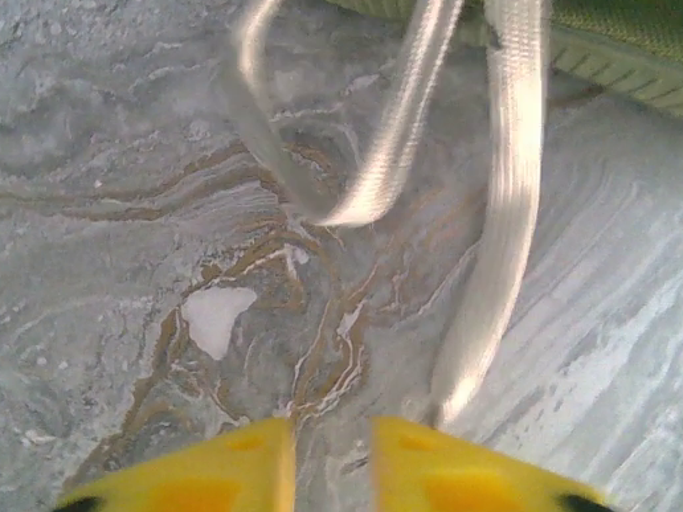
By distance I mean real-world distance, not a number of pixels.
Prompt: How much is the distance from pixel (144, 476) to pixel (486, 455)?
Response: 4.7 centimetres.

Prompt: What's the z-distance of pixel (466, 134) from the camera?
Response: 14.1 centimetres.

Prompt: Depth reading at pixel (486, 455)?
Response: 7.5 centimetres.

Prompt: I want to know how far pixel (313, 486) is from the camera.
Response: 13.8 centimetres.

Prompt: What is the true 3D distance from pixel (313, 486) to pixel (12, 127)?
Response: 13.8 centimetres.

